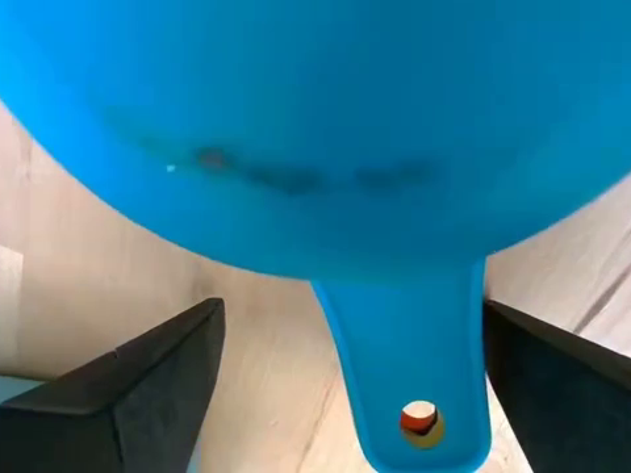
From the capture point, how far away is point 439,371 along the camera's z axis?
0.319 ft

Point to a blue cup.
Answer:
[320, 120]

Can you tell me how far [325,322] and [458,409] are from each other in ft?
0.122

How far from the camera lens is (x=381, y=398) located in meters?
0.100

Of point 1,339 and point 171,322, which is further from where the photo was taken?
point 1,339

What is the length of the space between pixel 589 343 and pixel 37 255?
0.122 m

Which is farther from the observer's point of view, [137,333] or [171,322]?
[137,333]

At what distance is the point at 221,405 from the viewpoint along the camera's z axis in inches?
4.56

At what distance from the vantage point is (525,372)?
0.283ft

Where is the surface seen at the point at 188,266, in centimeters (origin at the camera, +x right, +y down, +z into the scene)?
(-3.0, 0.7, 10.0)

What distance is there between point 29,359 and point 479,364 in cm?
11.8

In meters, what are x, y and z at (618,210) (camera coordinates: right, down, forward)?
(0.063, -0.005, 0.088)

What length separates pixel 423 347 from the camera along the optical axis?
0.096 metres

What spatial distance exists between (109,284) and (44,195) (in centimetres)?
2.5

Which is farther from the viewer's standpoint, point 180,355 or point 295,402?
point 295,402

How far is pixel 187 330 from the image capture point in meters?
0.084

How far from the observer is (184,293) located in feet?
0.338

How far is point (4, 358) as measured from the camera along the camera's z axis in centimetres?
11.5
